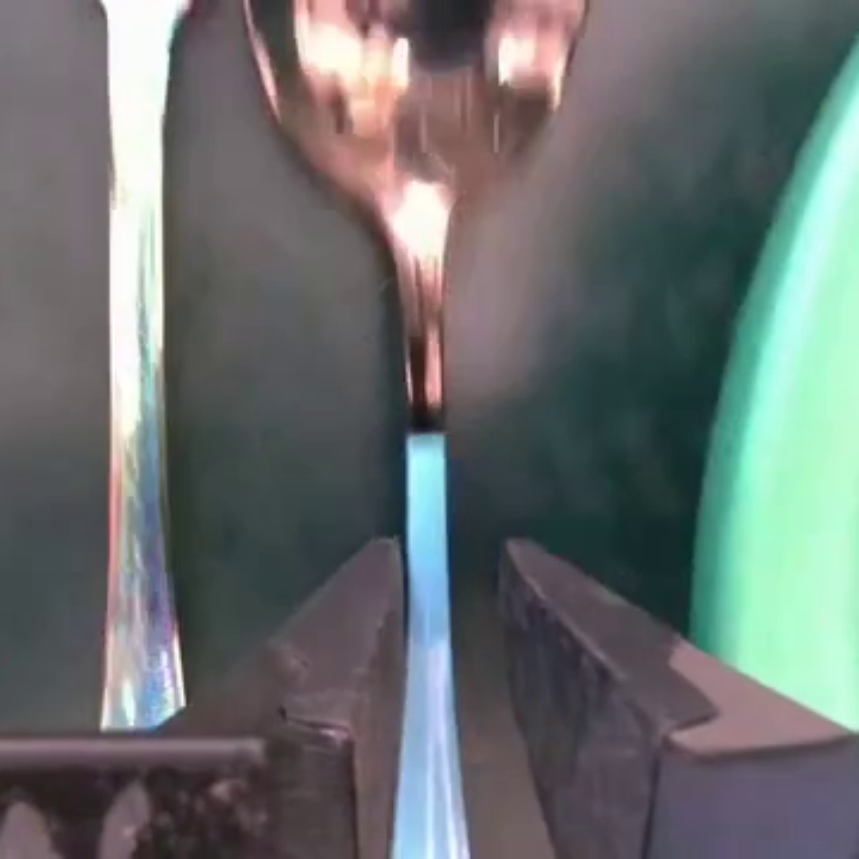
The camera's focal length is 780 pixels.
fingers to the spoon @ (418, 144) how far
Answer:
58 mm
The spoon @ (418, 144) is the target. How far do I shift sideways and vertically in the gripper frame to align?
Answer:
left: 5 mm, up: 57 mm
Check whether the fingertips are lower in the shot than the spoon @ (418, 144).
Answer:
yes
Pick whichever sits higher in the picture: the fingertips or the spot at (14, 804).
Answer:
the fingertips
